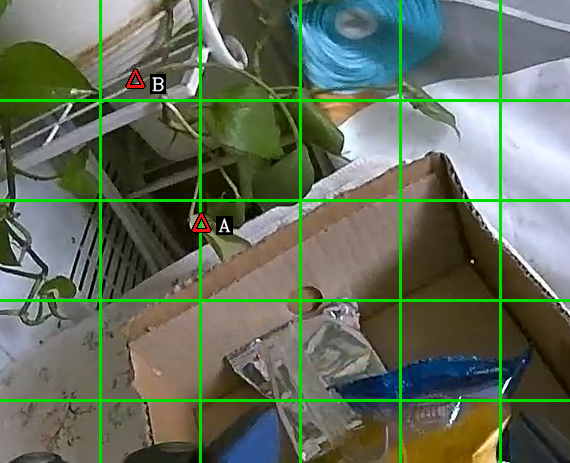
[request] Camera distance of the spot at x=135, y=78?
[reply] 38.9 centimetres.
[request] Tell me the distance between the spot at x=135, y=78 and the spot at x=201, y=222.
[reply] 10.3 centimetres.
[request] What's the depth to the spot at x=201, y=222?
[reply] 40.3 centimetres.
